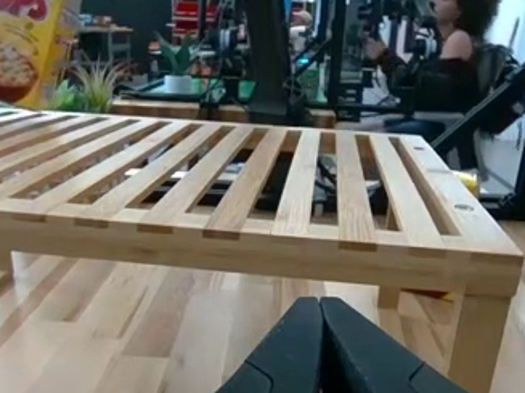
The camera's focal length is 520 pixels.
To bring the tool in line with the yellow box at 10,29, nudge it left.
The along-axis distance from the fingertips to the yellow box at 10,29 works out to 0.298 meters.
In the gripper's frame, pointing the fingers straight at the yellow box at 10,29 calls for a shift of 0.201 meters left and 0.066 meters up.
